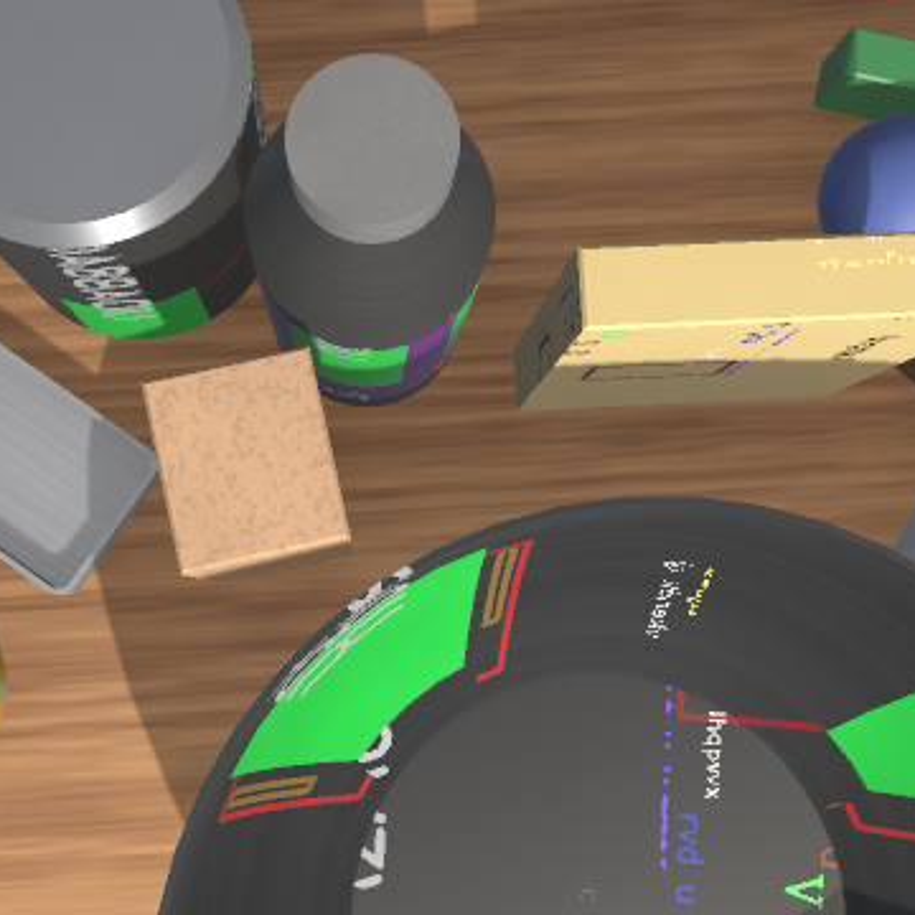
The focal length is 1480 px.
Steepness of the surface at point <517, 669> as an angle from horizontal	48 deg
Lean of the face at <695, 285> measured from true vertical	90 deg
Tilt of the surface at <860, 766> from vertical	37 deg
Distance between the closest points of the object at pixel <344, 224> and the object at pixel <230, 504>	4 mm
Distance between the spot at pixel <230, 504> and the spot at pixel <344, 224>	68 mm
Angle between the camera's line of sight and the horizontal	83 deg
